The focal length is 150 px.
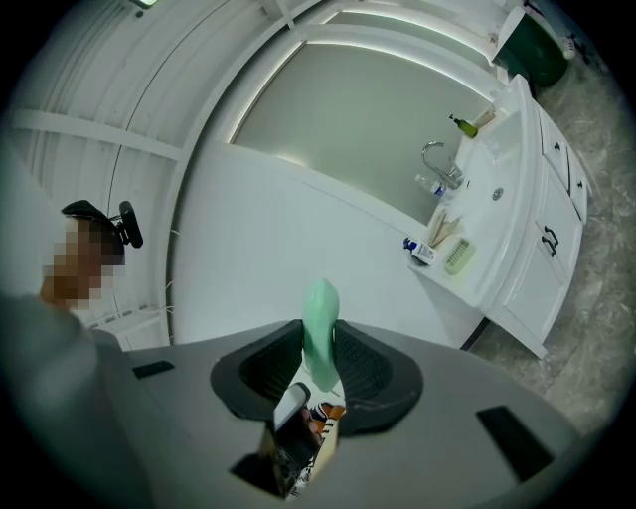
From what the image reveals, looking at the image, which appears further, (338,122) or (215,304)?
(215,304)

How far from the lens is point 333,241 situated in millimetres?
828

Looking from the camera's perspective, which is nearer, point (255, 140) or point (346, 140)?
point (346, 140)

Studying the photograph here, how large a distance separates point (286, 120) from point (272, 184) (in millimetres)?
625

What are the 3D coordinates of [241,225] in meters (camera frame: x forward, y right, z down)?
(0.975, -0.532, -0.175)

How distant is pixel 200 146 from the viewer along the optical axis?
102.6 centimetres

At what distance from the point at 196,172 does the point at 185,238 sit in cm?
63.2

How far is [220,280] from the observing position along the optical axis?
1091 mm

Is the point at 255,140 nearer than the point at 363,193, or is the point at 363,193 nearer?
the point at 363,193

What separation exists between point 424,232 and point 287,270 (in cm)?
81.4

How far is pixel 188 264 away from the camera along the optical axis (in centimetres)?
120.6

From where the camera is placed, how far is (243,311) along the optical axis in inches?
41.65

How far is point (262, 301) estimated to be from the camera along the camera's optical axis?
0.994m

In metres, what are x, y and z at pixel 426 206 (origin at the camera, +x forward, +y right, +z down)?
(0.840, 0.708, -0.287)

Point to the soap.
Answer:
(320, 333)

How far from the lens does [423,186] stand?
0.619 meters

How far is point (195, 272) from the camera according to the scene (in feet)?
3.883

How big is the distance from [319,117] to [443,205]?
3.393ft
